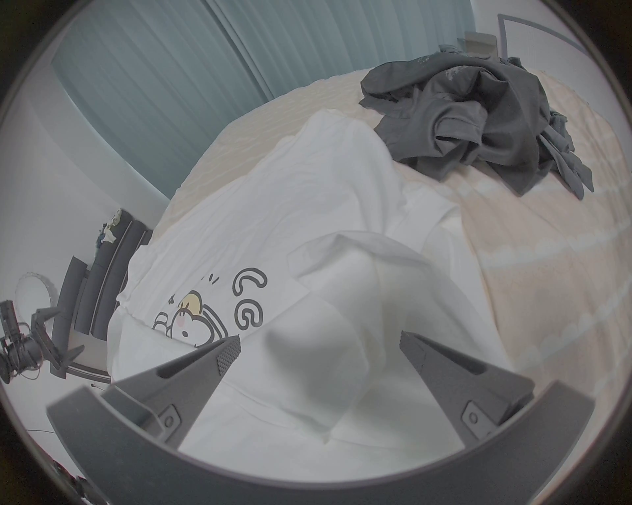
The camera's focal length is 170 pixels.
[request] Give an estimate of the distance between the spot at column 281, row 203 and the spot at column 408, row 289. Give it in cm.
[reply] About 16.3 cm apart.
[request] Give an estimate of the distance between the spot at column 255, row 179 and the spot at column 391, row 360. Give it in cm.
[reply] About 29.2 cm apart.
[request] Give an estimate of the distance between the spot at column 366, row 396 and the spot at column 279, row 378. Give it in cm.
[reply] About 6.6 cm apart.
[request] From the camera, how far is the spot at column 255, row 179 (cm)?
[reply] I'd say 25.9 cm.
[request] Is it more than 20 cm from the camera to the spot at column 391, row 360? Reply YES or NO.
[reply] NO
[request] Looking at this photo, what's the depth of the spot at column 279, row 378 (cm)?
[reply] Around 10.9 cm.
